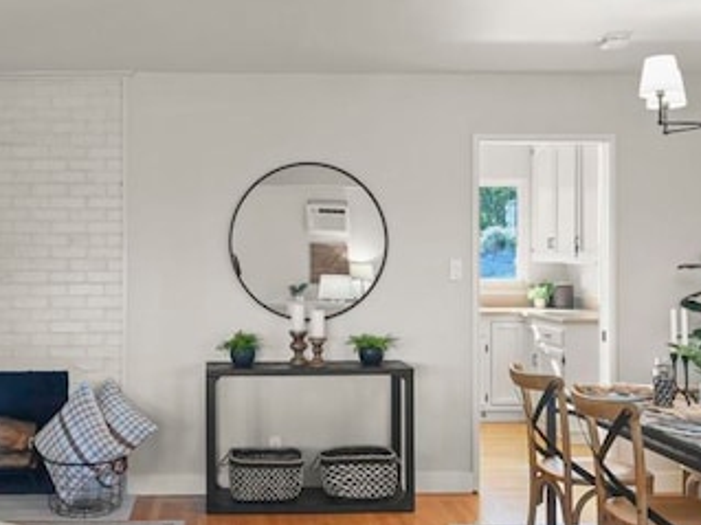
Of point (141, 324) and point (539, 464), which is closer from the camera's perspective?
point (539, 464)

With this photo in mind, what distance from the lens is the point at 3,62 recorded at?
4.66m

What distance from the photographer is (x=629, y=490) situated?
3.50 meters

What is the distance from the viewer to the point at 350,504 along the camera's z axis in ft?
15.9

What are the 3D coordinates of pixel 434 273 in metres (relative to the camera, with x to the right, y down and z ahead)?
(0.49, 0.06, 5.37)

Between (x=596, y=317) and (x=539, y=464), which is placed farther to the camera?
(x=596, y=317)

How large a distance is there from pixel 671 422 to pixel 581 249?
148 inches

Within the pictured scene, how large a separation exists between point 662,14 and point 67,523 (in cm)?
376

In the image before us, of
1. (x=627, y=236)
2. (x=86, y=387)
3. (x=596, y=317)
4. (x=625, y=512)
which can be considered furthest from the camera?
(x=596, y=317)

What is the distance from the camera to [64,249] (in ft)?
16.3

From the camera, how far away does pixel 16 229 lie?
4.93 m

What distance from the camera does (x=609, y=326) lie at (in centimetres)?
556

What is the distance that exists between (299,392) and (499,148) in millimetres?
3510

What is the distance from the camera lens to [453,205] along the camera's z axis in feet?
17.7

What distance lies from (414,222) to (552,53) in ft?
4.02

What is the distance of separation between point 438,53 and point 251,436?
2.45m

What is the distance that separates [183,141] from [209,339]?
119cm

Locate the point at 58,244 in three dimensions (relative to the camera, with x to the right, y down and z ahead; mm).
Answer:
(-1722, -103, 4962)

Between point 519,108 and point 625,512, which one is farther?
point 519,108

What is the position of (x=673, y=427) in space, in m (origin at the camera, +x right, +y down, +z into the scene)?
(1.16, 0.60, 3.39)

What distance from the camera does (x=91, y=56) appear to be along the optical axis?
4.57m

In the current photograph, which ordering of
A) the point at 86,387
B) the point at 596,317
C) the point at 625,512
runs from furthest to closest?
the point at 596,317 > the point at 86,387 > the point at 625,512

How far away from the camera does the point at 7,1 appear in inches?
138
